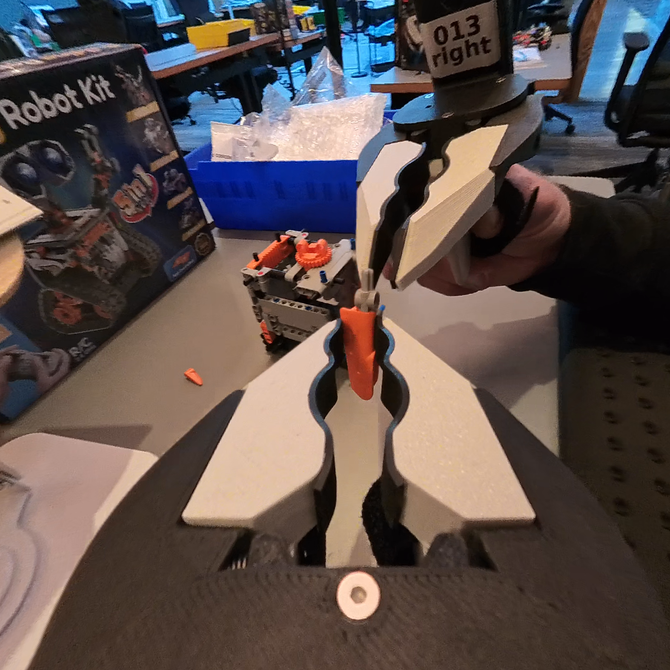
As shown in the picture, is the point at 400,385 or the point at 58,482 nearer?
the point at 400,385

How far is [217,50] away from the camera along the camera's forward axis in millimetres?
2248

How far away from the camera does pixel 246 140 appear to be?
0.559 metres

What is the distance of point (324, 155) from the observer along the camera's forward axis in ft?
1.562

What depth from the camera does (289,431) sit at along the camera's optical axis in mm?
81

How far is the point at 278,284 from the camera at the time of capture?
303 millimetres

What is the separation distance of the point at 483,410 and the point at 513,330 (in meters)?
0.283

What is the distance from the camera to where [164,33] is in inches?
170.58

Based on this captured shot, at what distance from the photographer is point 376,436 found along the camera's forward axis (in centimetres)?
26.8

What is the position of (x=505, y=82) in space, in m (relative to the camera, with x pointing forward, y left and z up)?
(0.186, -0.093, 0.134)

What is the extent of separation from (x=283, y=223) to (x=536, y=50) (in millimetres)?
1778

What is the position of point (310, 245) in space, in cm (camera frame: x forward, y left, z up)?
(29.1, 1.8, 7.2)

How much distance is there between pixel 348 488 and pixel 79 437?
24.5 centimetres

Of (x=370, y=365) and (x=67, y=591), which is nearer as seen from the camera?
(x=67, y=591)

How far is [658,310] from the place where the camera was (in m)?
0.257

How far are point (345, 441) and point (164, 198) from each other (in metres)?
0.363

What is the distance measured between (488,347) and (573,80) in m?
4.034

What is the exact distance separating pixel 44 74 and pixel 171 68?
2.047 m

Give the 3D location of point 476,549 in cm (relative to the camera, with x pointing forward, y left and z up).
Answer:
(5.6, -2.5, -3.8)

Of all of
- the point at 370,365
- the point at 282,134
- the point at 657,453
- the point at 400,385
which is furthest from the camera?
the point at 282,134

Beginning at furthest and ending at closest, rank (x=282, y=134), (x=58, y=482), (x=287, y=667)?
1. (x=282, y=134)
2. (x=58, y=482)
3. (x=287, y=667)

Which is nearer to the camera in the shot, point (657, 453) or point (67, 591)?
point (67, 591)

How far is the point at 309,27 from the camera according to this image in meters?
3.128
